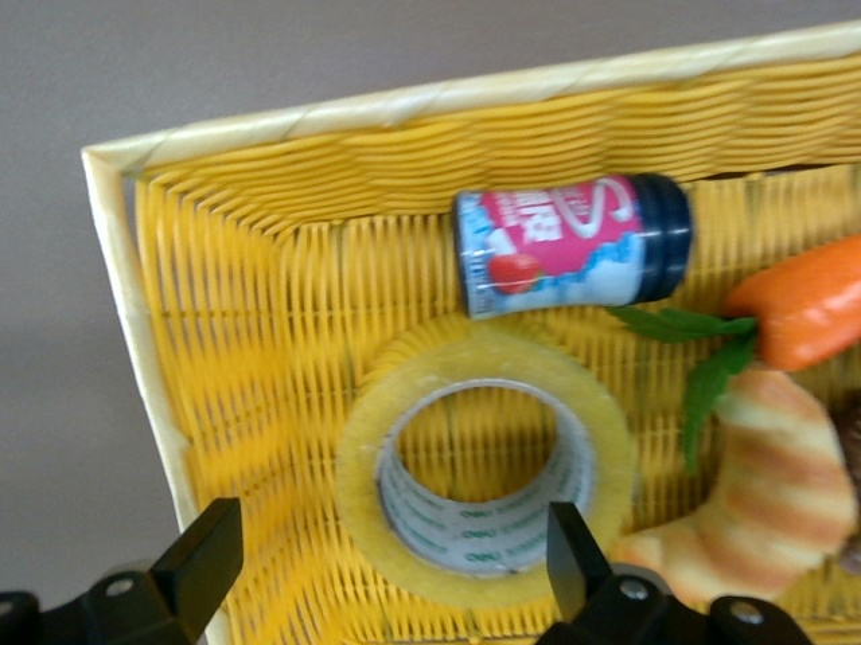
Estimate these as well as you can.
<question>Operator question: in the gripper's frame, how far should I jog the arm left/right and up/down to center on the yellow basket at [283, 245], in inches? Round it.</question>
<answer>left by 2 inches; up by 3 inches</answer>
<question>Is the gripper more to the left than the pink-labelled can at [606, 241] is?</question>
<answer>yes</answer>
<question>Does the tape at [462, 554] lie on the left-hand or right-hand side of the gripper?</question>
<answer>right</answer>
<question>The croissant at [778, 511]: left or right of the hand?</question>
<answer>right</answer>
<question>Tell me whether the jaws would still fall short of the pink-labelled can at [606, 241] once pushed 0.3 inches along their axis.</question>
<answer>yes</answer>
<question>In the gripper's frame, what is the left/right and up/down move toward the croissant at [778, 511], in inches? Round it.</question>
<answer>right by 6 inches; down by 1 inch</answer>
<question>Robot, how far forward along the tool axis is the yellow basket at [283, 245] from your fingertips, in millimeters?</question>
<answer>67 millimeters</answer>
